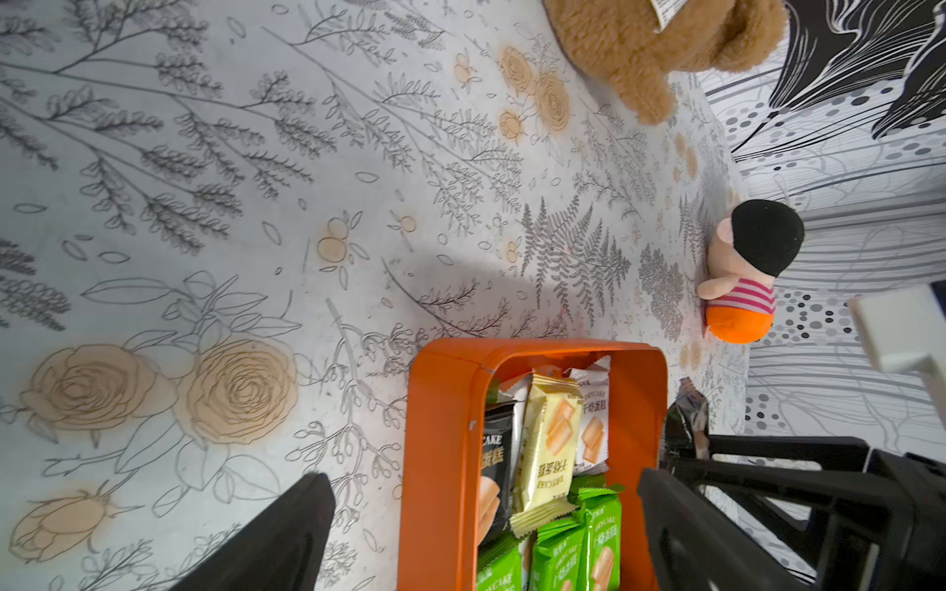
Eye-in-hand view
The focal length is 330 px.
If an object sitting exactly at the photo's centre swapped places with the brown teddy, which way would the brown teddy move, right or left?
Left.
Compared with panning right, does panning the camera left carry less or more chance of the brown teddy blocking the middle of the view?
Less.
